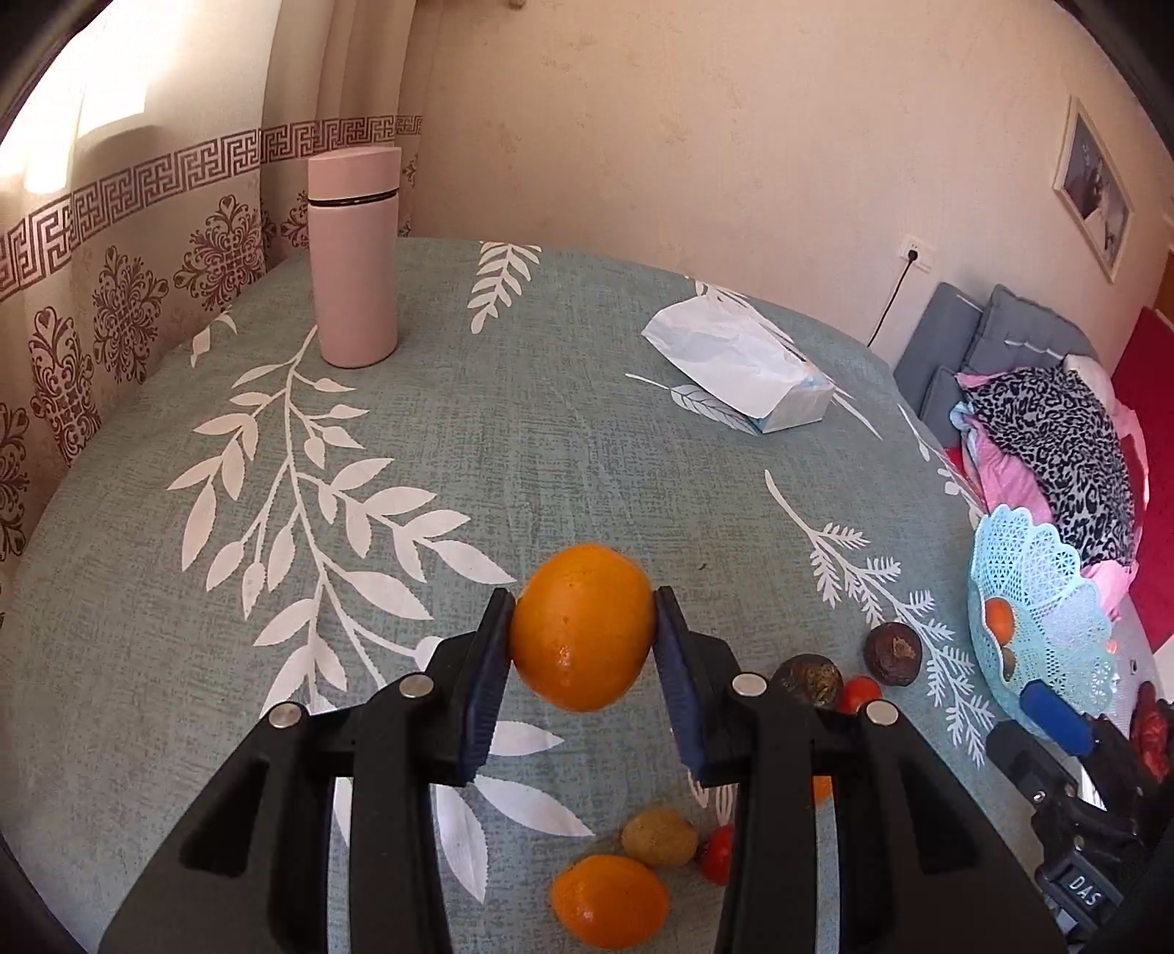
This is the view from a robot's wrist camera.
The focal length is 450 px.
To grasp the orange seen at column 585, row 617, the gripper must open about 35 millimetres.
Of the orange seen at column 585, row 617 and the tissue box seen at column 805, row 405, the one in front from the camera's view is the orange.
